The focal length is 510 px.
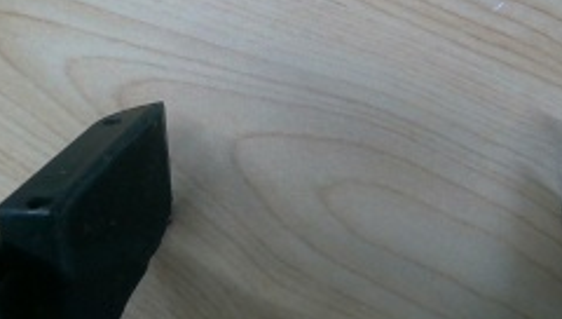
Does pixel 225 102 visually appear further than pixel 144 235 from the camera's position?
Yes

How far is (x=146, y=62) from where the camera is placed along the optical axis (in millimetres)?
122

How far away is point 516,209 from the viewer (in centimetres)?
10.3

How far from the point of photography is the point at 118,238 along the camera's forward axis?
7.7 cm

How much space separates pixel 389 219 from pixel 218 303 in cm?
3.7

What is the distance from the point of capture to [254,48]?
121 mm

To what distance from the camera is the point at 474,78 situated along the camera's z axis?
11.4 centimetres

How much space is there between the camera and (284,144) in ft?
0.366

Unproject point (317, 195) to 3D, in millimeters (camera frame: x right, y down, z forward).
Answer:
(8, 7, 107)

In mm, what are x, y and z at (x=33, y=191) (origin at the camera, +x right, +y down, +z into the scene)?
(-31, 4, 66)

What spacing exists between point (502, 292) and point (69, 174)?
7.9cm

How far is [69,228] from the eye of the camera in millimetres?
65

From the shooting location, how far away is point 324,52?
11.9 centimetres

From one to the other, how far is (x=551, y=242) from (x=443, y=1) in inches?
2.45

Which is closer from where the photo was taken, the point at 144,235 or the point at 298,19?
the point at 144,235

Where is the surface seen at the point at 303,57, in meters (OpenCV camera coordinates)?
(0.005, -0.024, 0.119)

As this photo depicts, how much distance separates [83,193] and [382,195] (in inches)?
2.38

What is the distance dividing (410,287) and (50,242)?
65 mm

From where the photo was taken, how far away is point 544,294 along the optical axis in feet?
0.318

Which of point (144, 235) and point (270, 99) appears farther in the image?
point (270, 99)

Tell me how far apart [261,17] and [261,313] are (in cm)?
6.8
